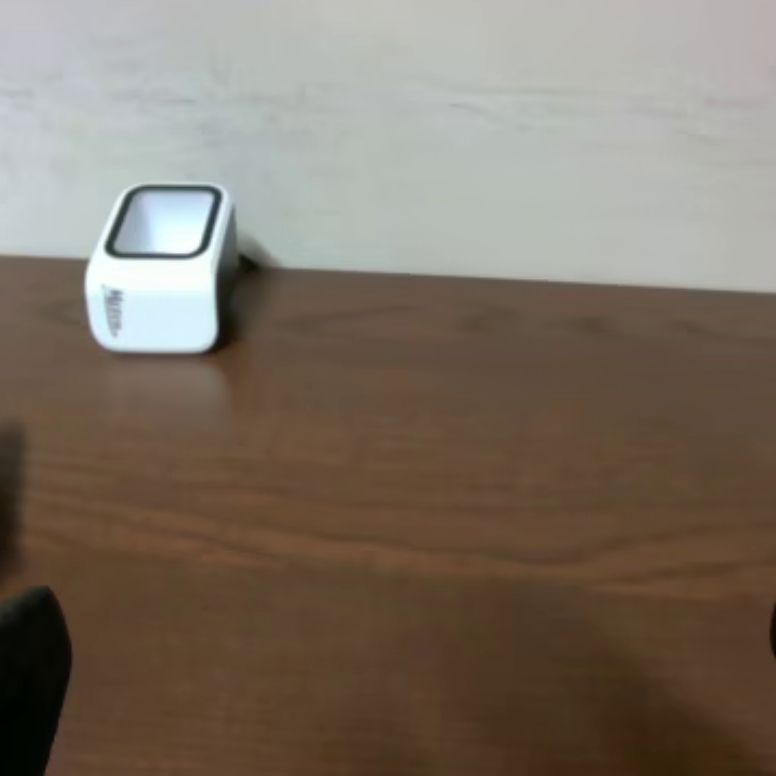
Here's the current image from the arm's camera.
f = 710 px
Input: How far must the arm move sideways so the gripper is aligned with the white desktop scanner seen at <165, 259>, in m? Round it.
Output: Around 0.16 m to the left.
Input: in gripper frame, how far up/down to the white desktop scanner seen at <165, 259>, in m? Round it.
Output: Shift 0.05 m down.
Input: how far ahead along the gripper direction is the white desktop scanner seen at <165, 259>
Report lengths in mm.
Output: Approx. 389 mm.
